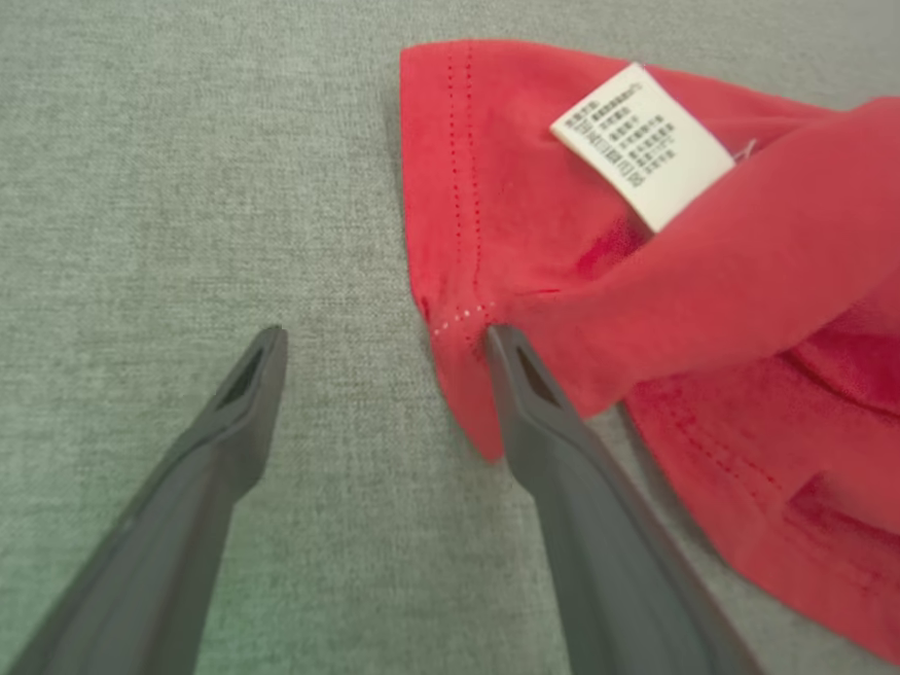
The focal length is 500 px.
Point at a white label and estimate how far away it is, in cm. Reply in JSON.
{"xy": [641, 144], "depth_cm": 11.0}
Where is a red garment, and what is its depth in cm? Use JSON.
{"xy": [801, 325], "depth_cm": 9.7}
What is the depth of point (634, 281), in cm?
10.1
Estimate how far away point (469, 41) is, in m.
0.128
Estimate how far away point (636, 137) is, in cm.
11.0
